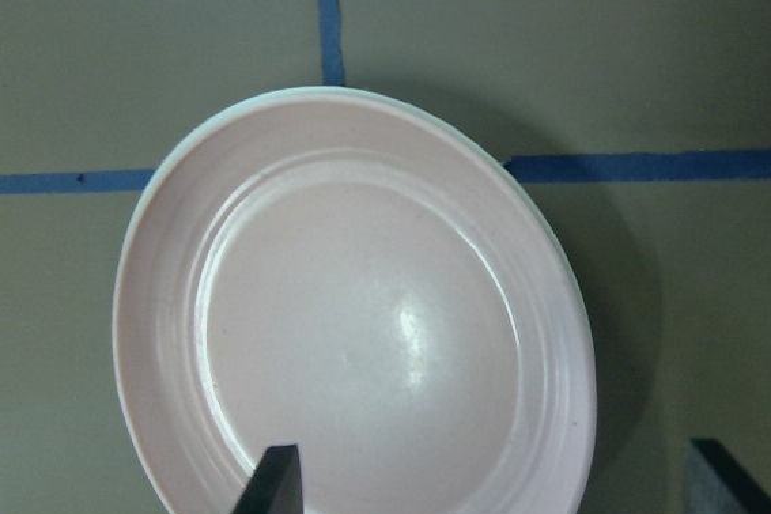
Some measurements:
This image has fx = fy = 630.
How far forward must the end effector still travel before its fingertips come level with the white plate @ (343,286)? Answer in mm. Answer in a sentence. The approach-axis offset between the TCP and the white plate @ (343,286) is 101 millimetres.
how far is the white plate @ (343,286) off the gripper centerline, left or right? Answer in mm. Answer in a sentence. To line the gripper up with the white plate @ (343,286), it needs to move 52 millimetres left.
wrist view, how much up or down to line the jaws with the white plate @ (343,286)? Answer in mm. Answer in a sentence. The vertical component of the white plate @ (343,286)'s offset from the gripper axis, in the wrist image, is 24 millimetres up.
